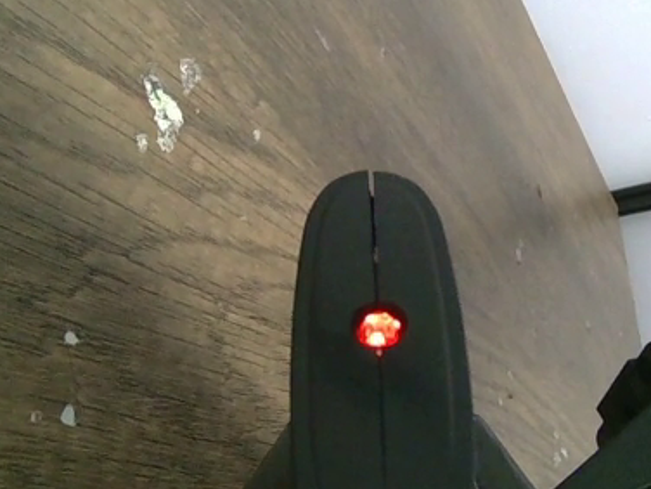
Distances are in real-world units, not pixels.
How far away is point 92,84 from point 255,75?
5.6cm

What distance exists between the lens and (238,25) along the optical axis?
0.173 meters

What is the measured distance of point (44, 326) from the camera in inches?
4.29

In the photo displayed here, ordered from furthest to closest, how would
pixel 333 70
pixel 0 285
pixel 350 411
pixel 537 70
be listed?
pixel 537 70 > pixel 333 70 > pixel 0 285 > pixel 350 411

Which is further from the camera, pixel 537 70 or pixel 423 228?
pixel 537 70

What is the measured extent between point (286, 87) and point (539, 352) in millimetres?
246

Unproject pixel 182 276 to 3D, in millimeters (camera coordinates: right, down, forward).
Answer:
(-28, 6, 138)

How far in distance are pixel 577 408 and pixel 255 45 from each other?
1.124ft

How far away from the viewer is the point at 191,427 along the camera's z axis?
132mm

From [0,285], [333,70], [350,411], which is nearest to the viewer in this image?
[350,411]

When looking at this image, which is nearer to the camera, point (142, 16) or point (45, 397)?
point (45, 397)

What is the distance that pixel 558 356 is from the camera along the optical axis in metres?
0.407

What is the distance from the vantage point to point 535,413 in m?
0.338

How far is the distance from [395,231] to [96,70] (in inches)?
3.27

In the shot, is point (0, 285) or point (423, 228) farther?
point (0, 285)

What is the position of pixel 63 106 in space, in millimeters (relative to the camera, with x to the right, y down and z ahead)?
(-45, -24, 120)

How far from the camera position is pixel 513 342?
0.331 metres

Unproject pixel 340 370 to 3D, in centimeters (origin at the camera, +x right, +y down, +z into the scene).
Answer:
(0.1, 1.1, 6.3)

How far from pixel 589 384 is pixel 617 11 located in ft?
1.218

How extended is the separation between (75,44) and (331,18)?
4.54 inches

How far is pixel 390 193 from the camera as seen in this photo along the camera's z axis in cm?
7.1

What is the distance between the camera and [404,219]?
0.231 ft

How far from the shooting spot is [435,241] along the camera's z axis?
0.070 m
